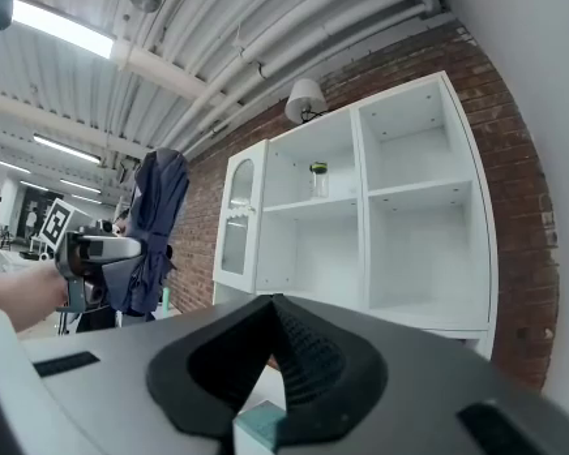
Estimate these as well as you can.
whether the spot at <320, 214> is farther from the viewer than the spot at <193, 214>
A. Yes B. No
B
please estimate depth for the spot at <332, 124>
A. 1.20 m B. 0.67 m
B
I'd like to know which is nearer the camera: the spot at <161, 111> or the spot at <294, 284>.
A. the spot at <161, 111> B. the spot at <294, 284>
B
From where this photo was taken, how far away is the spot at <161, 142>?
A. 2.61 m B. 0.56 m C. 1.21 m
A
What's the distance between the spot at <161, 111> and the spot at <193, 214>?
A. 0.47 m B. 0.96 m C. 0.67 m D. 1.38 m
D
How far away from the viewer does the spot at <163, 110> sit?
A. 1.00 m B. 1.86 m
B
